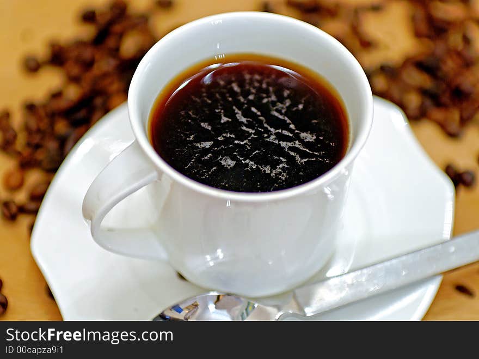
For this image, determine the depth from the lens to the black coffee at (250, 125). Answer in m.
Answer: Roughly 0.296 m
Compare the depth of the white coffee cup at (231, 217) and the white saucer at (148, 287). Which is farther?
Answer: The white saucer
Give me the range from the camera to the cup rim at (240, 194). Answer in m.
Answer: Roughly 0.260 m
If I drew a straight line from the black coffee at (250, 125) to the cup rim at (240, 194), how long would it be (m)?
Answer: Roughly 0.043 m
